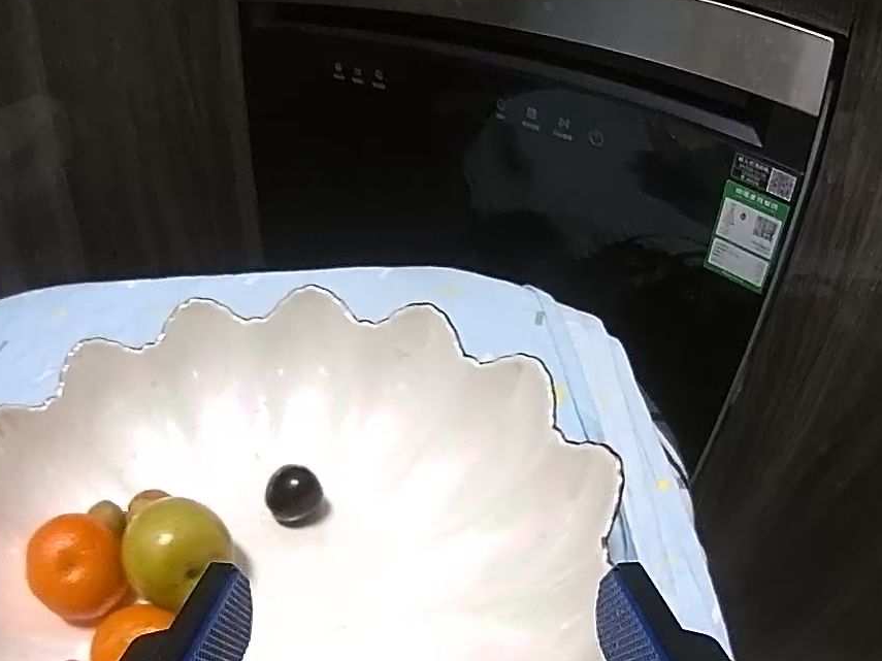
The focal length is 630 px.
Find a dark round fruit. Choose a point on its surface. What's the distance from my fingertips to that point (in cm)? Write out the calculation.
Where the fingertips would meet: at (427, 574), depth ~ 12.9 cm
Dark round fruit: at (294, 494), depth ~ 27.2 cm
Forward = object depth - fingertip depth = 27.2 - 12.9 = 14.3 cm
Right of the fingertips ~ -5.8 cm
Down from the fingertips ~ 0.5 cm
Distance = sqrt(forward**2 + right**2 + down**2) = sqrt(14.3**2 + (-5.8)**2 + 0.5**2) = 15.4 cm
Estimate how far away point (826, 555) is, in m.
0.401
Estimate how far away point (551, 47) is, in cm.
37.5
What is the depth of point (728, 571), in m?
0.485
